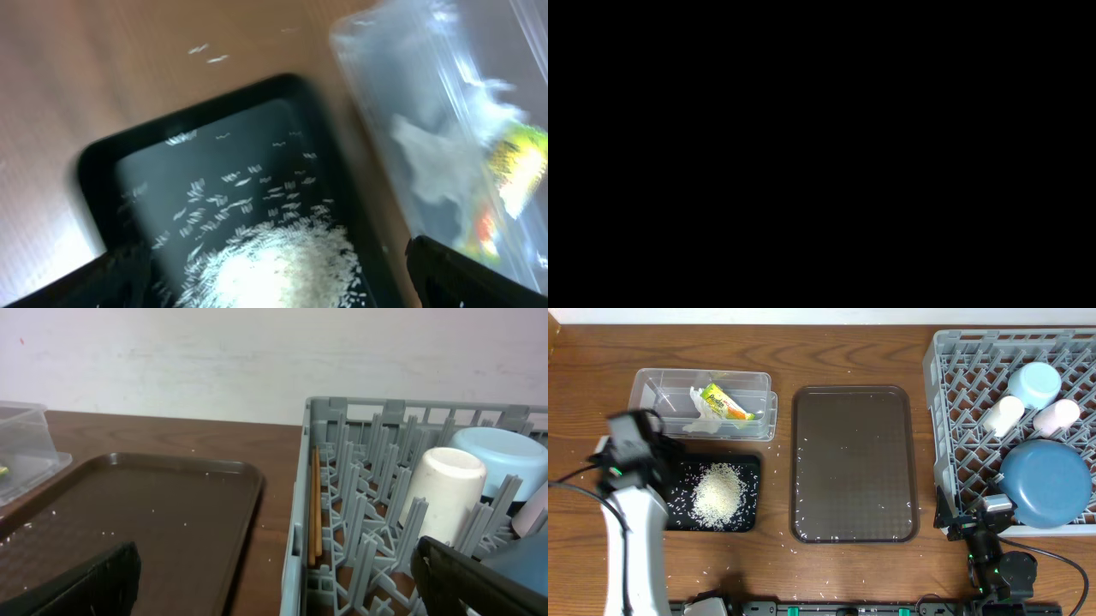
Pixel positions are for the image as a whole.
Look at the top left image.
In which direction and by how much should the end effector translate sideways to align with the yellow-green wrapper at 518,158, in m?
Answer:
0.217 m right
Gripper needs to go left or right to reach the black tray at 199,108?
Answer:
Left
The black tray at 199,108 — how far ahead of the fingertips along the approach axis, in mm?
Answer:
Roughly 164 mm
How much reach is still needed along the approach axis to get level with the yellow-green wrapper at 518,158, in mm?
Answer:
Roughly 149 mm
